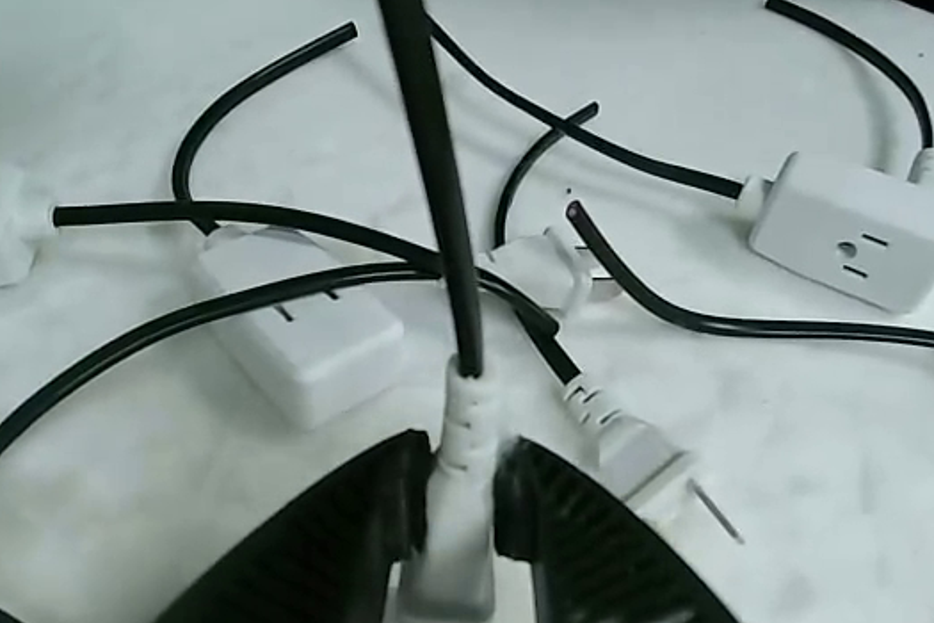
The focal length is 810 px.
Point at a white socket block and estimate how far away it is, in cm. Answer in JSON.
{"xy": [874, 235], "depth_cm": 21.0}
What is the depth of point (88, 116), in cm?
27.1
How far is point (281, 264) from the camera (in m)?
0.197
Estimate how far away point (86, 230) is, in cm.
23.5
